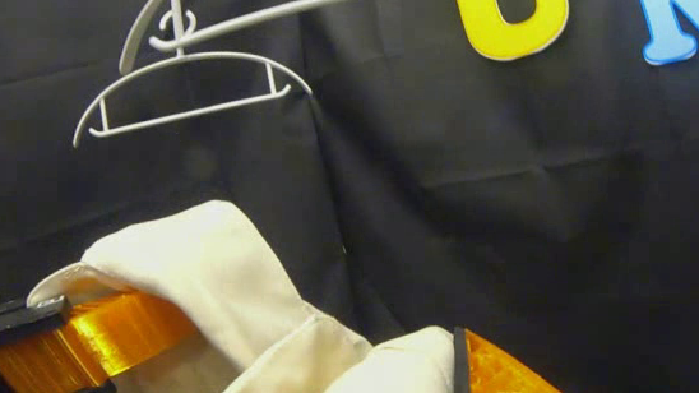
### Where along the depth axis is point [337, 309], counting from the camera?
Maybe 1220 millimeters.

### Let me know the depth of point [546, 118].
Around 725 millimeters.

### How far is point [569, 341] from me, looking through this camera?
819 millimeters, roughly.

